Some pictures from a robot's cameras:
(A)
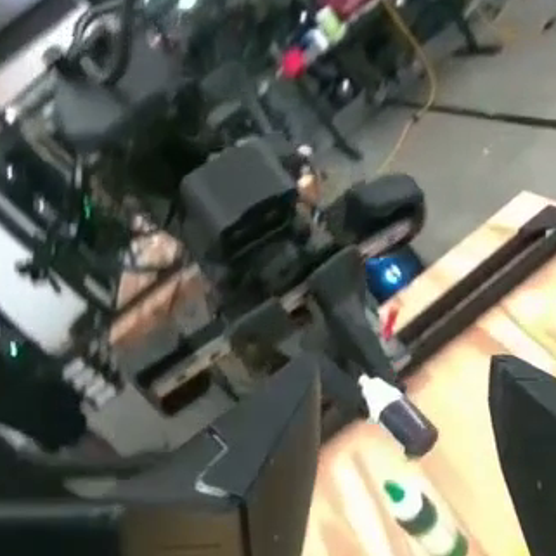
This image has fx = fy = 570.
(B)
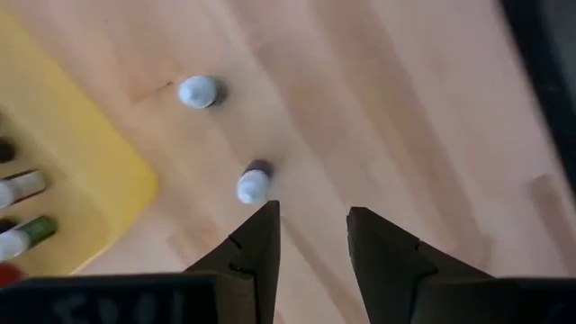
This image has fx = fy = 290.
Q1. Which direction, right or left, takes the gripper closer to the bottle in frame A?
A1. Right.

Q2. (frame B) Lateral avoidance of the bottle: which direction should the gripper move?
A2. Right.

